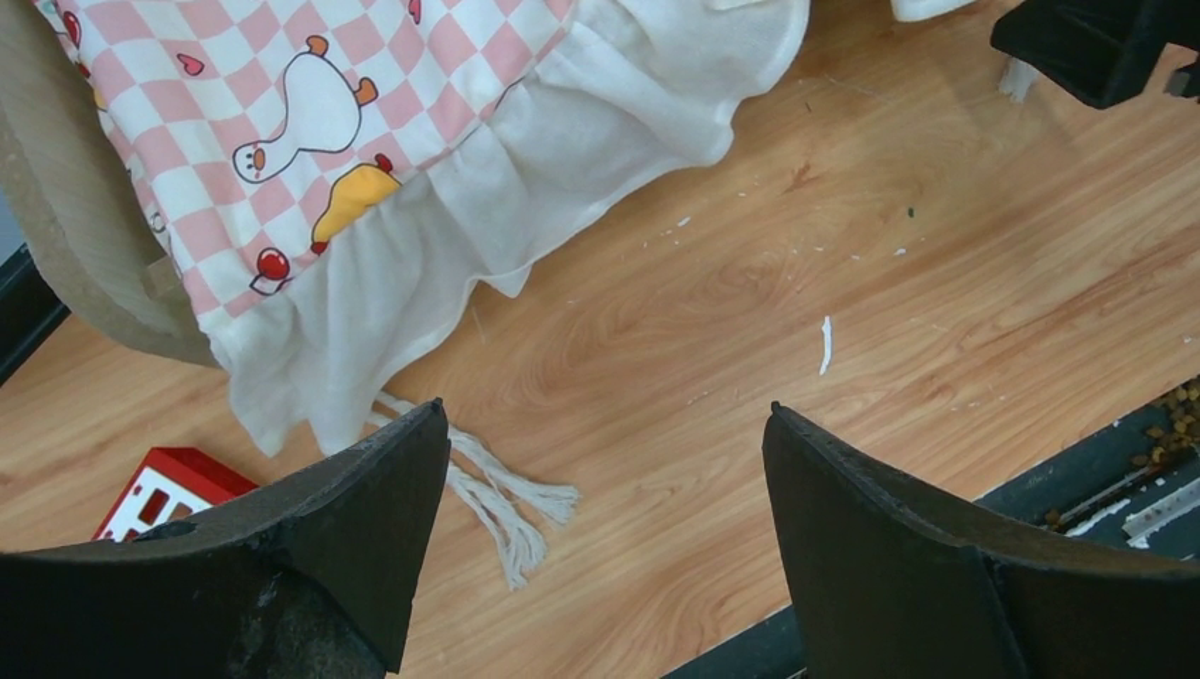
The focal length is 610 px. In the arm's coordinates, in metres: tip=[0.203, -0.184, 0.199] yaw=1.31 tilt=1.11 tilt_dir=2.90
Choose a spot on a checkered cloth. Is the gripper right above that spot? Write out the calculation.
Checkered cloth: at (364, 78)
Where the gripper would land: (617, 450)
Error right in the picture ≈ -0.098 m
Error up in the picture ≈ 0.135 m
Picture right, in the arm's axes = (cos(yaw), sin(yaw)) = (cos(1.31), sin(1.31)) = (0.258, 0.966)
Picture up, in the arm's axes = (-sin(yaw), cos(yaw)) = (-0.966, 0.258)
Move = error right × picture right + error up × picture up = -0.098 × (0.258, 0.966) + 0.135 × (-0.966, 0.258) = (-0.156, -0.060) m
New position = tip + move = (0.203, -0.184) + (-0.156, -0.060) = (0.047, -0.244) m
Length of the move = √((-0.156)² + (-0.060)²) = 0.167 m
Lined up (within 0.02 m)? 0.167 ≥ 0.02, so no
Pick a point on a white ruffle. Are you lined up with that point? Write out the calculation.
White ruffle: at (614, 116)
Where the gripper would land: (617, 450)
Error right in the picture ≈ -0.002 m
Error up in the picture ≈ 0.131 m
Picture right, in the arm's axes = (cos(yaw), sin(yaw)) = (cos(1.31), sin(1.31)) = (0.258, 0.966)
Picture up, in the arm's axes = (-sin(yaw), cos(yaw)) = (-0.966, 0.258)
Move = error right × picture right + error up × picture up = -0.002 × (0.258, 0.966) + 0.131 × (-0.966, 0.258) = (-0.127, 0.032) m
New position = tip + move = (0.203, -0.184) + (-0.127, 0.032) = (0.076, -0.152) m
Length of the move = √((-0.127)² + 0.032²) = 0.131 m
Lined up (within 0.02 m)? 0.131 ≥ 0.02, so no
